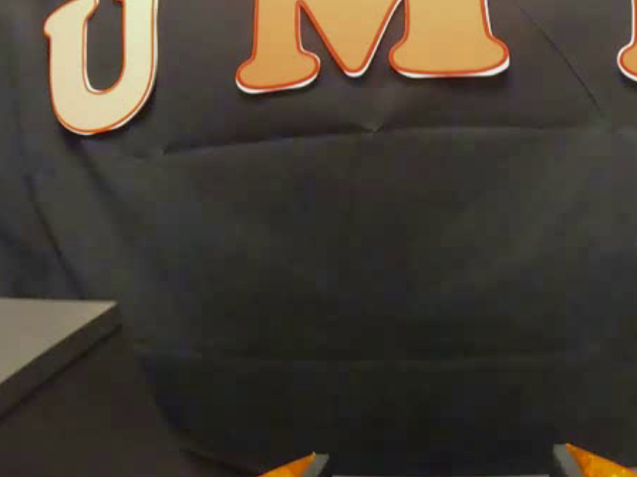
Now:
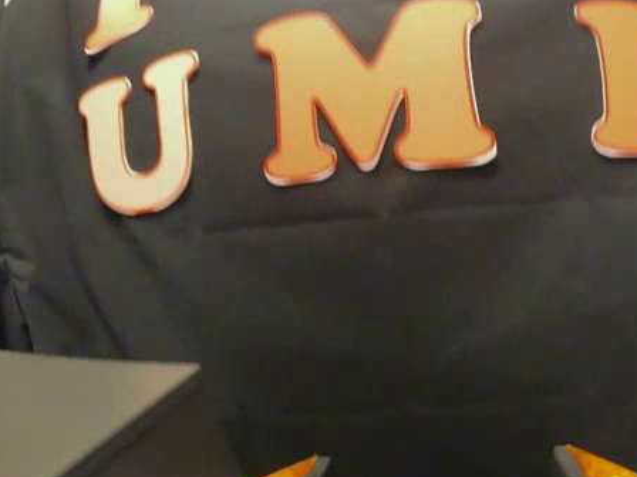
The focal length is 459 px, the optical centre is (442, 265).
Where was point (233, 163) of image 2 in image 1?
[203, 74]
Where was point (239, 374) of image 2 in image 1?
[197, 312]
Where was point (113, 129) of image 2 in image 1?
[75, 46]
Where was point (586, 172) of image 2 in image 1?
[609, 98]
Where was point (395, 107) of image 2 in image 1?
[393, 11]
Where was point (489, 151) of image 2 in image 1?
[500, 64]
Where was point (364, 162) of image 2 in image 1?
[352, 69]
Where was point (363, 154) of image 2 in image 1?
[351, 60]
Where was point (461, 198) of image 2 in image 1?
[464, 115]
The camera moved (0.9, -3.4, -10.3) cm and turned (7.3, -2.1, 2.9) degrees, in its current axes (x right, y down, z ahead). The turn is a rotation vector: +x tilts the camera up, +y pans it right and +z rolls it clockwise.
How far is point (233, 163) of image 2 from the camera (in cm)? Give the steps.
Same point in image 1: (203, 74)
Lens distortion: too large to triangulate
Estimated depth ~ 70.3 cm
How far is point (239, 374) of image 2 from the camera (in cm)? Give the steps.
Same point in image 1: (197, 312)
Lens distortion: too large to triangulate
Estimated depth ~ 79.5 cm
